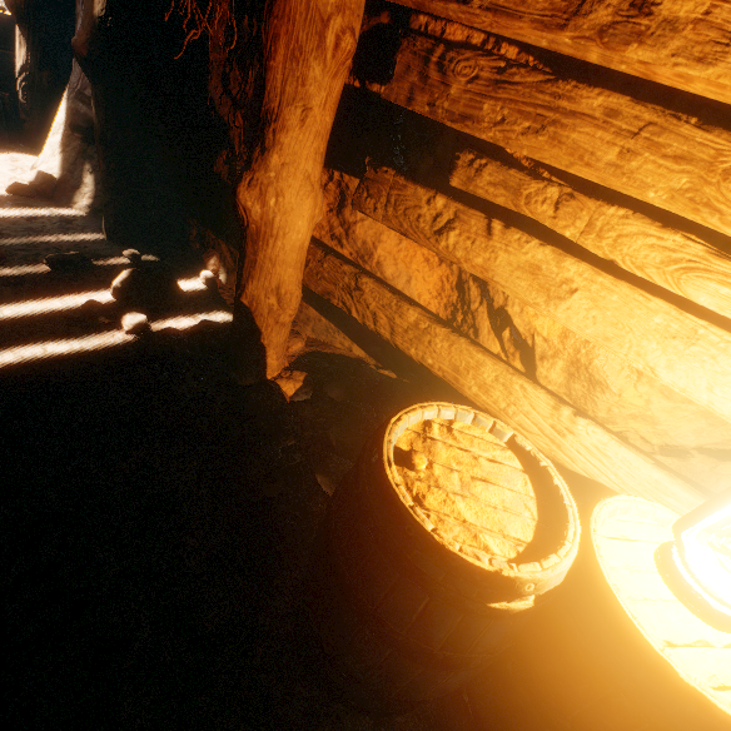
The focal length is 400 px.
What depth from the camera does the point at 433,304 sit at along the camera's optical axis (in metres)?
2.69

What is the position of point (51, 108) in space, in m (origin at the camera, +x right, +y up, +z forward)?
(-3.14, 2.57, 4.09)

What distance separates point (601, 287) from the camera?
1484mm

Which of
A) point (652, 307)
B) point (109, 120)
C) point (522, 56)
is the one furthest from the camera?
point (109, 120)

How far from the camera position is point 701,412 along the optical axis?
183 cm

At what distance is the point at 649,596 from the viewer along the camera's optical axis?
1.00 m

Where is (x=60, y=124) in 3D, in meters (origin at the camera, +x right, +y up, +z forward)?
(-2.74, 2.16, 3.67)

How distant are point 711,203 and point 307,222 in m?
1.63

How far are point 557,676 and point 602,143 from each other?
1.62 metres

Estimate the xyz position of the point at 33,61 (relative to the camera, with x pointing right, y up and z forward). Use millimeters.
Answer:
(-3052, 2785, 3768)

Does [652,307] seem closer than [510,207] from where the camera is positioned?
Yes

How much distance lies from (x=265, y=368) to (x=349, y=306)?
716mm

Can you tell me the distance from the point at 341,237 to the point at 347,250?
0.33ft

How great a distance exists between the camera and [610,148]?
1.36 m

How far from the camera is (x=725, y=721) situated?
0.78m

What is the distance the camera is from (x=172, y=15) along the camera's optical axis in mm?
2811

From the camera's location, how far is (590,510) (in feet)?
3.77

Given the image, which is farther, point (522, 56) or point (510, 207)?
point (522, 56)

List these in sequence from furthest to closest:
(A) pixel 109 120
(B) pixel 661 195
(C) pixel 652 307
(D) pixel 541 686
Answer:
(A) pixel 109 120
(C) pixel 652 307
(B) pixel 661 195
(D) pixel 541 686

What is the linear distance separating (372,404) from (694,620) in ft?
6.06

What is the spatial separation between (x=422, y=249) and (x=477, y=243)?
2.88 feet

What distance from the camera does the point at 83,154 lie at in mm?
3606

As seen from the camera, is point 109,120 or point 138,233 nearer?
point 109,120
